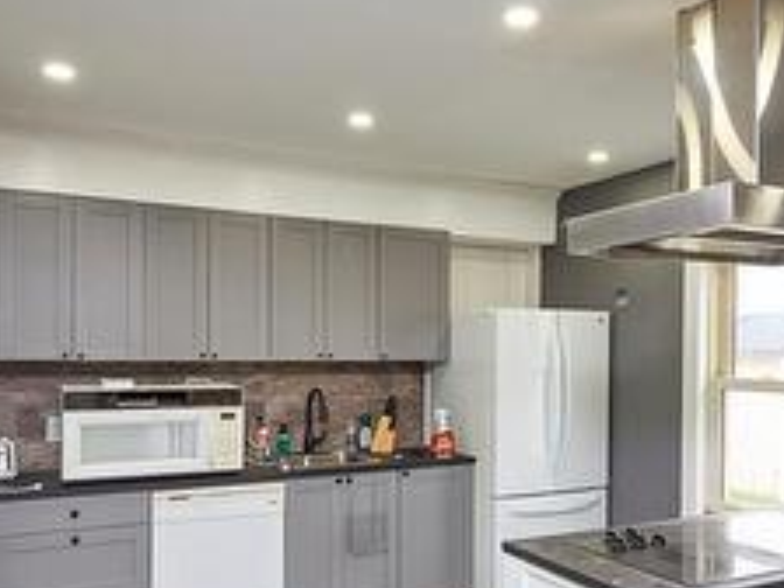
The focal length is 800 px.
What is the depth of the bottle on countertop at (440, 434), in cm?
450.0
